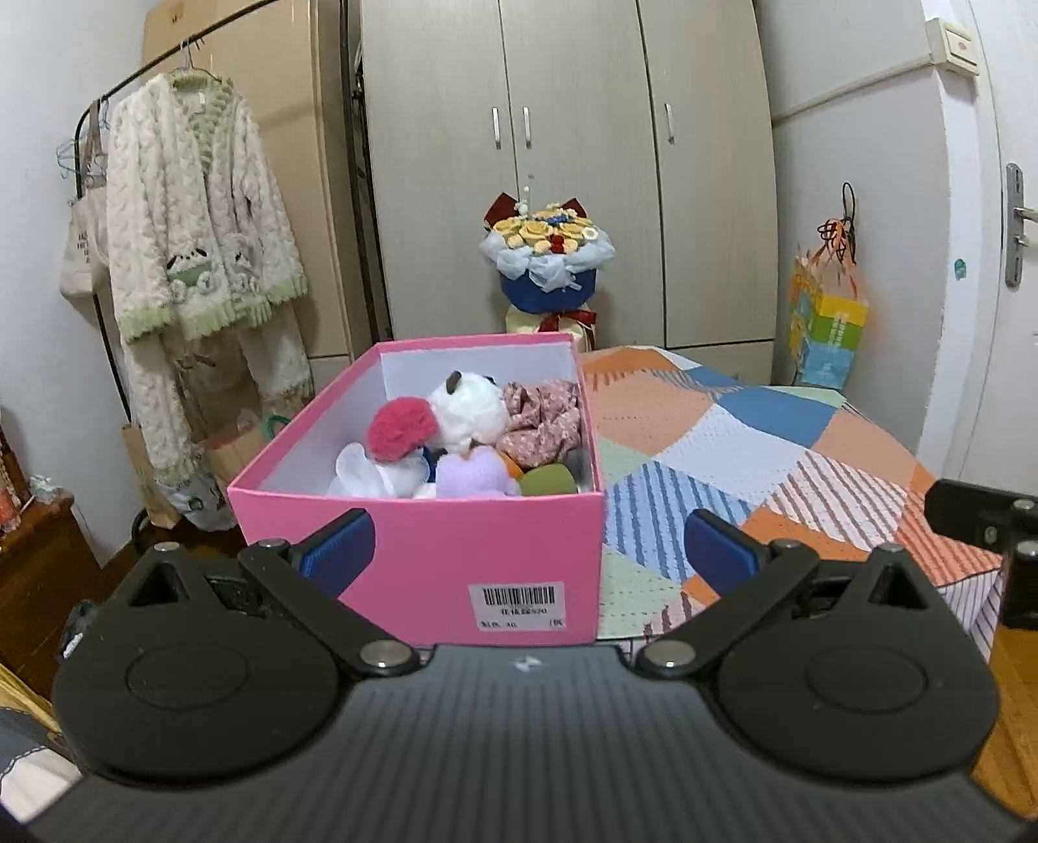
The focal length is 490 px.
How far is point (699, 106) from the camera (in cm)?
100.6
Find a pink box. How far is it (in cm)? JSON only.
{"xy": [454, 552], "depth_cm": 22.6}
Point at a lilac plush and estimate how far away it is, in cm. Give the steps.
Location: (473, 473)
Opposite edges: (436, 473), (508, 470)
Size in the image = sqrt((508 - 436)^2 + (473 - 470)^2) = 72 px
Physical size ≈ 5.1 cm
Distance = focal length * physical size / size in the image = 490 * 5.1 / 72 = 34.7 cm
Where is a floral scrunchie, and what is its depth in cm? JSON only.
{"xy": [545, 415], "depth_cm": 39.8}
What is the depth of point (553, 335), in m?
0.471
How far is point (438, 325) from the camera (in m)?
1.199
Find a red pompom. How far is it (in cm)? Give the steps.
Location: (401, 427)
Opposite edges: (365, 444), (433, 411)
Size in the image = sqrt((433 - 365)^2 + (444 - 411)^2) = 76 px
Physical size ≈ 6.0 cm
Distance = focal length * physical size / size in the image = 490 * 6.0 / 76 = 38.7 cm
